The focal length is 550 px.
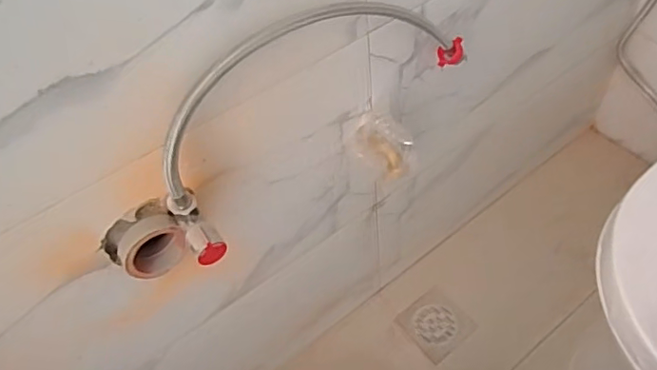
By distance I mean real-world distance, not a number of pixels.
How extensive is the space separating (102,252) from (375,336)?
0.596 metres

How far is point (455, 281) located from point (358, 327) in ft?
0.643

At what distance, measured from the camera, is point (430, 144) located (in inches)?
30.62

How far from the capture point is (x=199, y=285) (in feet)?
2.211

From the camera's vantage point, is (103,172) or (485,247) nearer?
(103,172)

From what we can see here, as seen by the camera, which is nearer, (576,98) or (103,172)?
(103,172)

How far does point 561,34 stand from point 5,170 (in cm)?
78.7

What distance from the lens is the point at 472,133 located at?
868 millimetres

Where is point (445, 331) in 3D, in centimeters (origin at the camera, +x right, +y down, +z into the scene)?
(20.4, 25.2, 95.9)

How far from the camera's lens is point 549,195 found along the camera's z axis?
110.1cm

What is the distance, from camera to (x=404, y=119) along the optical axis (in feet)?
2.243

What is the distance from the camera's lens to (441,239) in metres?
1.042

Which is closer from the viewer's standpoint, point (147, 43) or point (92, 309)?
point (147, 43)

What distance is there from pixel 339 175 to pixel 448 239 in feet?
1.447

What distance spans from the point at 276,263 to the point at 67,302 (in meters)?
0.255

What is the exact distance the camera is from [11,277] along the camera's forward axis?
49.7 centimetres

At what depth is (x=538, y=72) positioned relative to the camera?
2.939ft

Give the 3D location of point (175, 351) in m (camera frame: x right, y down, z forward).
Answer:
(-0.194, 0.210, 0.719)

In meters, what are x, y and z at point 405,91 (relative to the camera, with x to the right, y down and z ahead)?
(0.096, -0.115, 0.665)

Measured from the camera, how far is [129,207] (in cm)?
51.6

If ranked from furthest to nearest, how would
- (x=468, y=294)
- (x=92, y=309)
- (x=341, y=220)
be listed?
(x=468, y=294) > (x=341, y=220) > (x=92, y=309)

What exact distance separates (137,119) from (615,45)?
0.905 meters

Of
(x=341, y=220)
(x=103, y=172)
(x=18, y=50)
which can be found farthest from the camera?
(x=341, y=220)
